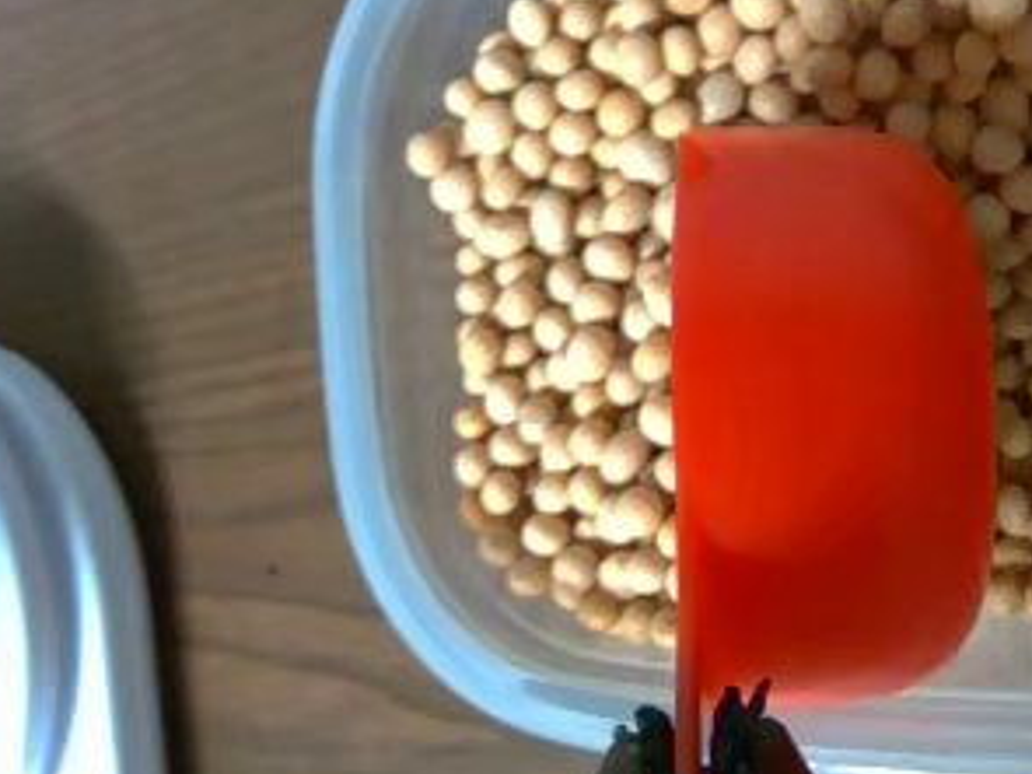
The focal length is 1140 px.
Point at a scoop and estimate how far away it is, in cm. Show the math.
Position in the image: (830, 302)
Edge pixels: (831, 129), (837, 700)
Size in the image = √((837 - 831)² + (700 - 129)²) = 571 px
Physical size ≈ 6.0 cm
Distance = focal length × physical size / size in the image = 1140 × 6.0 / 571 = 12.0 cm
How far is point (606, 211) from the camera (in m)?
0.157
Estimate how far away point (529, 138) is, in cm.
15.8
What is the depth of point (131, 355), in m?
0.293
